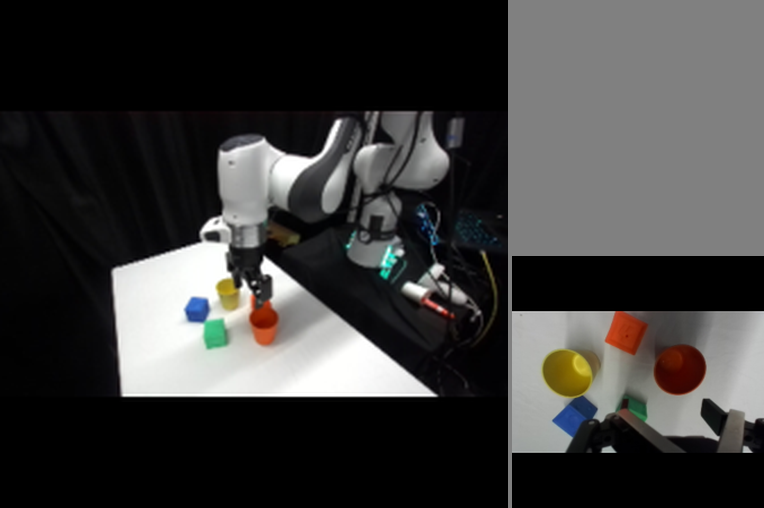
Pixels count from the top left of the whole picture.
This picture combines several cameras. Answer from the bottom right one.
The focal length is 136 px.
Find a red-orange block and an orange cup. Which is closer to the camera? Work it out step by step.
Red-orange block: at (626, 332), depth ~ 21.9 cm
Orange cup: at (680, 370), depth ~ 28.1 cm
Depths: 21.9 < 28.1
Closer to the camera: red-orange block
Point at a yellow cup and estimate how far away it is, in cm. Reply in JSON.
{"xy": [566, 372], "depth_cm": 26.5}
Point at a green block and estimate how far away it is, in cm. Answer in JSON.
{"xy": [633, 407], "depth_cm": 27.4}
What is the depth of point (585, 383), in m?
0.267
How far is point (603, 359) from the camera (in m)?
0.281
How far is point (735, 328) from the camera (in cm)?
25.9
